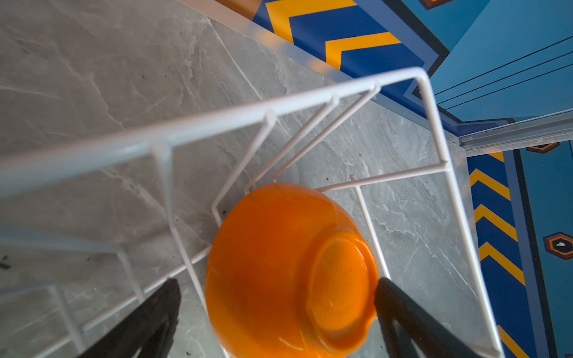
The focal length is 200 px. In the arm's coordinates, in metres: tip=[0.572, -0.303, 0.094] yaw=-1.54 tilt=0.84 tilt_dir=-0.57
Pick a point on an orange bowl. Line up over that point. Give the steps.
Orange bowl: pixel (293, 270)
Spot straight below the gripper: (277, 291)
Gap right in the picture ≈ 0.007 m
Gap up in the picture ≈ 0.009 m
Picture right, in the arm's axes = (cos(yaw), sin(yaw)) = (cos(-1.54), sin(-1.54)) = (0.031, -1.000)
Picture up, in the arm's axes = (-sin(yaw), cos(yaw)) = (1.000, 0.031)
Move = gap right × picture right + gap up × picture up = 0.007 × (0.031, -1.000) + 0.009 × (1.000, 0.031) = (0.009, -0.007) m
Goal = tip + move = (0.572, -0.303) + (0.009, -0.007) = (0.581, -0.310) m
Distance to move = √(0.009² + (-0.007)²) = 0.011 m
Already lined up (within 0.02 m)? 0.011 < 0.02, so yes
